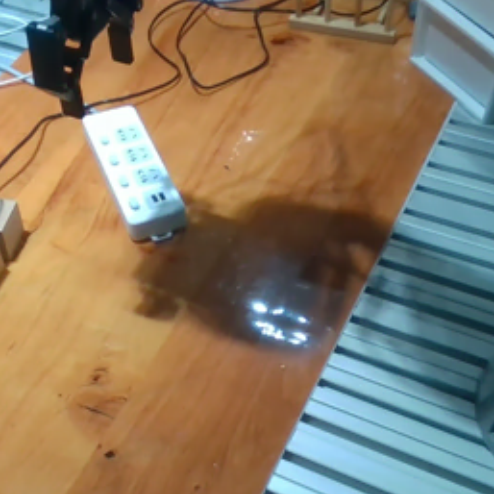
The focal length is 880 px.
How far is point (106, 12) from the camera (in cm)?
79.0
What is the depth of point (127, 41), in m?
0.843
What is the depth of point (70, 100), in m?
0.790
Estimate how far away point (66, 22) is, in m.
0.743
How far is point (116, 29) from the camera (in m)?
0.839
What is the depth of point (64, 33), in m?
0.769
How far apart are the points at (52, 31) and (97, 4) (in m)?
0.068
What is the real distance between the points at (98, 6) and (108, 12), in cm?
1.9
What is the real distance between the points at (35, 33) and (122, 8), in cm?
10.4
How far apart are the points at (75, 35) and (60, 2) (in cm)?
3.4
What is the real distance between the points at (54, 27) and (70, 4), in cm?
2.9
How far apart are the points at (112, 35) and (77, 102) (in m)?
0.094
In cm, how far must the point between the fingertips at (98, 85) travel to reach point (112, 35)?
5.1
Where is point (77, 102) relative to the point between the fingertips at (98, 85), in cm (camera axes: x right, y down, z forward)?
-1.3, 2.5, -4.5
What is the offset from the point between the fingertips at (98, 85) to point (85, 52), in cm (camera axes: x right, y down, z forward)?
-0.2, -1.3, -7.2
